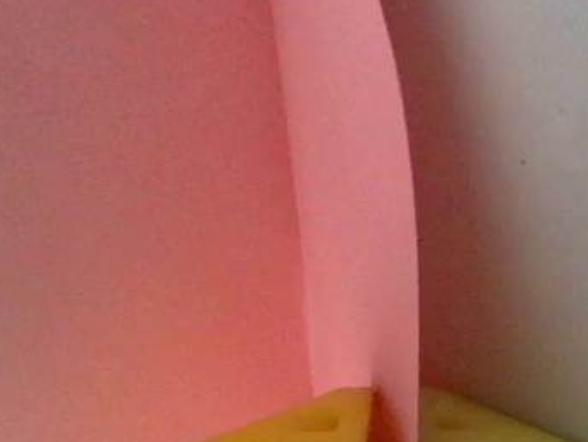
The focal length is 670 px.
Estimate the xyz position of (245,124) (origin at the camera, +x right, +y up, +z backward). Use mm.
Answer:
(-7, 14, -99)

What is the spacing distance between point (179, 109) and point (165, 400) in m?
0.046

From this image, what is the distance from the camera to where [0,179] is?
0.101 m

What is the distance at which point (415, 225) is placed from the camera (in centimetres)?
8.4

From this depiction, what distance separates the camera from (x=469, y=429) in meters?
0.077

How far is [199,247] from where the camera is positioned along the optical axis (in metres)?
0.105

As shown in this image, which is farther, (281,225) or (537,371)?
(281,225)

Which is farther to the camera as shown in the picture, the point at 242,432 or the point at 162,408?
the point at 162,408

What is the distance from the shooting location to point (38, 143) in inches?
3.94

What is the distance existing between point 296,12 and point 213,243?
37 mm

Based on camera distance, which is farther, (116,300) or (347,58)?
(116,300)

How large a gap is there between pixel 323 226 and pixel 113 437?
0.047 m

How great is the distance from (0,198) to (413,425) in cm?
6.6

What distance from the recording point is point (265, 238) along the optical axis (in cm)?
10.5

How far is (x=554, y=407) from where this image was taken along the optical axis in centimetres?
7.3

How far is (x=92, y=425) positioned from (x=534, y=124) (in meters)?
0.081

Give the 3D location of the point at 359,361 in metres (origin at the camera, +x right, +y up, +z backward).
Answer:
(0.009, -0.020, -0.095)

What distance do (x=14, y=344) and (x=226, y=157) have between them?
4.1cm

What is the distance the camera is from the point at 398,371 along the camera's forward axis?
82 millimetres

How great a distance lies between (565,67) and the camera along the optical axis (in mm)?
58

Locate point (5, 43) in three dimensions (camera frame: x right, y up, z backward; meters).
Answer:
(-0.039, 0.024, -0.095)
